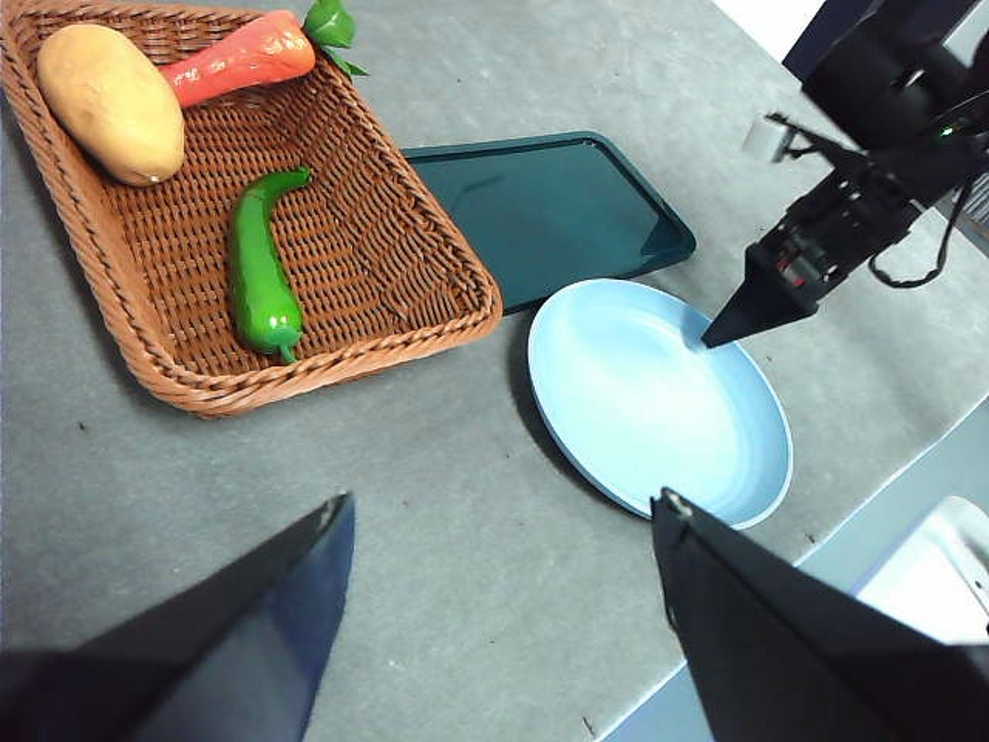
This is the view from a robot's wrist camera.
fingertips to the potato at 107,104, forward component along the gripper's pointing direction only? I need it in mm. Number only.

267

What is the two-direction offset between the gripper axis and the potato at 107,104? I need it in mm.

202 left, then 74 up

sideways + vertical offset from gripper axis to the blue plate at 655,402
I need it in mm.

104 right, then 119 down

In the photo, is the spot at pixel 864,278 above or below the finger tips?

Above.

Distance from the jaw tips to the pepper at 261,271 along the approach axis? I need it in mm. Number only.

248

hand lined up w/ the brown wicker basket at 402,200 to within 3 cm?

No.

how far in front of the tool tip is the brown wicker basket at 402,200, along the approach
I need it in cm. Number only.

32.2

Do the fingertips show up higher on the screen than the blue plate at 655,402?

No.

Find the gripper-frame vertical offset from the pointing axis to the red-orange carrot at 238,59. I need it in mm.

100 up

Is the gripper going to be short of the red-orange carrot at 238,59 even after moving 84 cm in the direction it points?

No.

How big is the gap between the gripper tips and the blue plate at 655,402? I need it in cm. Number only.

36.9

